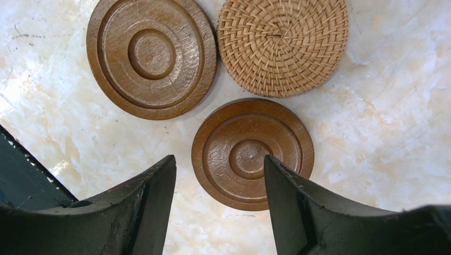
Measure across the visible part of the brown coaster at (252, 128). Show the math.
True size ≈ 10.9 cm
Edge pixels: (204, 188), (297, 117)
Apparent size = sqrt((297 - 204)^2 + (188 - 117)^2) = 117 px
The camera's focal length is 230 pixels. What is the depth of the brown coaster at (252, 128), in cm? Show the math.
Depth = focal length * true size / apparent size = 230 * 10.9 / 117 = 21.4 cm
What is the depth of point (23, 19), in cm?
19.8
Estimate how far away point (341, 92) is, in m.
0.191
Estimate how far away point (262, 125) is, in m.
0.198
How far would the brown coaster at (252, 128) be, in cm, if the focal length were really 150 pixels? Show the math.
Depth = focal length * true size / apparent size = 150 * 10.9 / 117 = 14.0 cm
